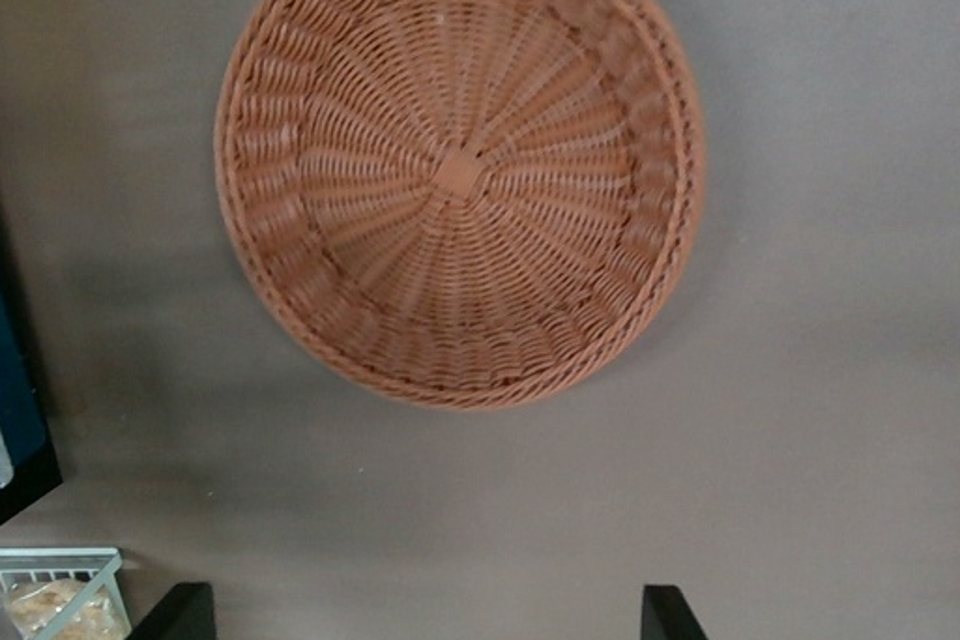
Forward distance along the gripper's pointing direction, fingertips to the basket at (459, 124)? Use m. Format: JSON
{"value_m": 0.320}
